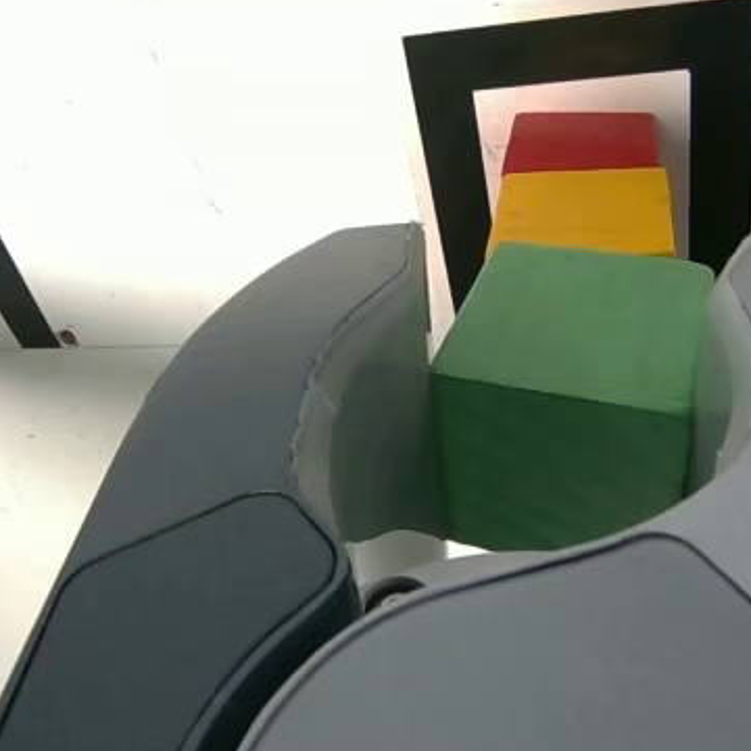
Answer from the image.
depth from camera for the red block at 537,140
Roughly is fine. ~22 centimetres
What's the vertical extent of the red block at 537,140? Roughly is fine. ~3 centimetres
